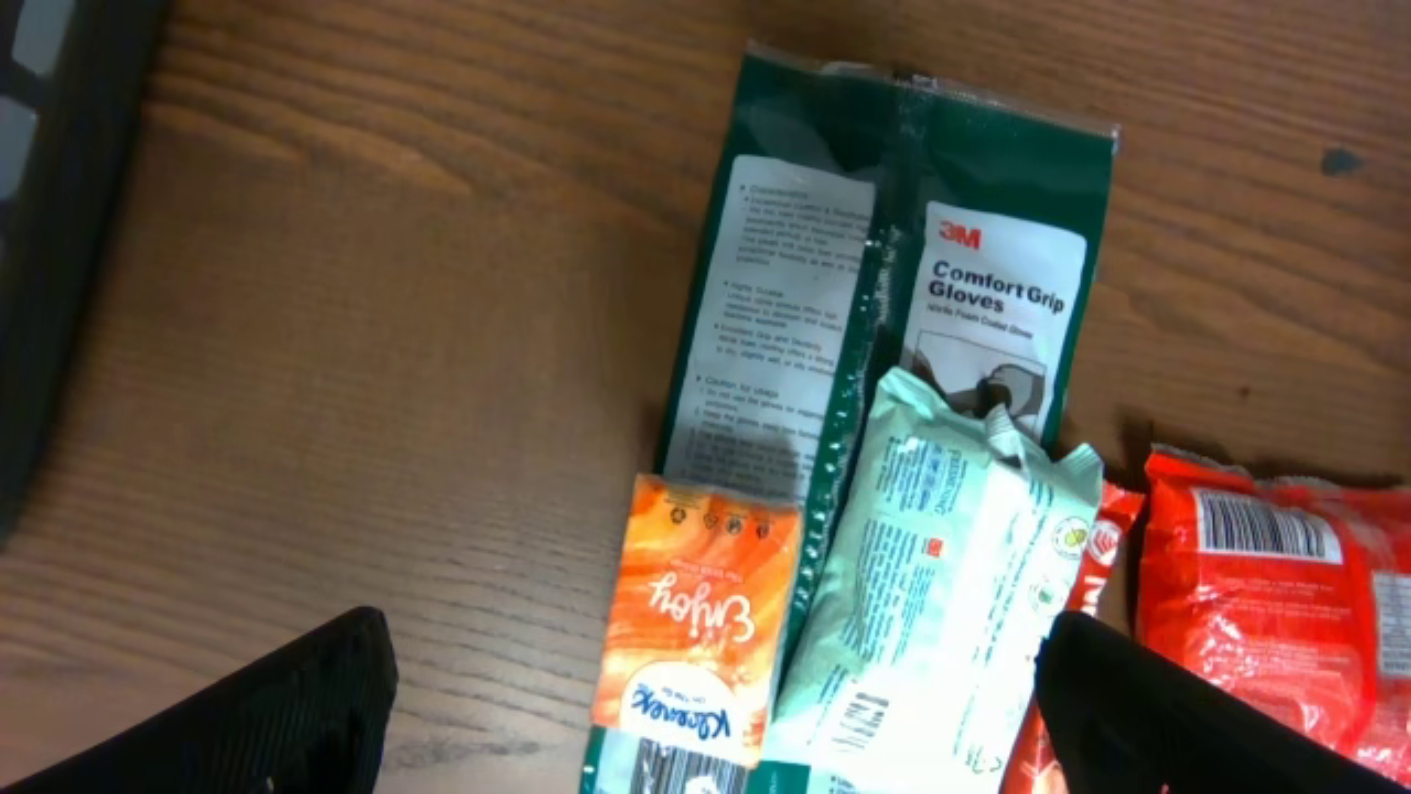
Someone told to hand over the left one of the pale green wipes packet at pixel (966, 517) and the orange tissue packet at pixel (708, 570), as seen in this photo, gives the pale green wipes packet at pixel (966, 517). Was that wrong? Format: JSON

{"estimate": "yes"}

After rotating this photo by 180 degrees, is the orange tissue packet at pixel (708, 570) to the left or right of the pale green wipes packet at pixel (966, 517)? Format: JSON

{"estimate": "right"}

